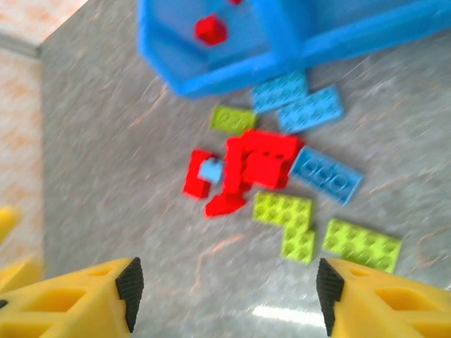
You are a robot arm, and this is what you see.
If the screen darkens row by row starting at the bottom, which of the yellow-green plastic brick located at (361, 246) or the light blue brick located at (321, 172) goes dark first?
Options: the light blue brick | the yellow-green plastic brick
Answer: the yellow-green plastic brick
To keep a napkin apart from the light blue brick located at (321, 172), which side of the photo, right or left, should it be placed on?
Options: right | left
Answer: left
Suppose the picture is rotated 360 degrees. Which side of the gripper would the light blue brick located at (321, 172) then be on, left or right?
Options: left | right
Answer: right
